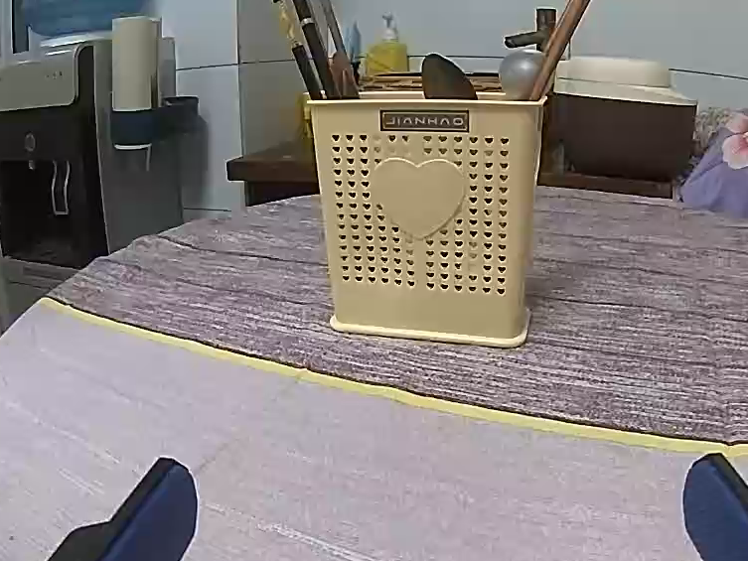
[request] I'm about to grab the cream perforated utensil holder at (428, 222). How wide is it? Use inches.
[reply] 5.2in.
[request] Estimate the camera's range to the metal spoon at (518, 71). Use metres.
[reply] 0.374m.
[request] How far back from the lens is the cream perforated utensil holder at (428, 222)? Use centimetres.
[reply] 37.0cm.
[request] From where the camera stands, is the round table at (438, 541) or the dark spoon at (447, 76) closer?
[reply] The round table.
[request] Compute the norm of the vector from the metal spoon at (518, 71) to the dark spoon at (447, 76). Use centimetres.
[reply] 4.5cm.
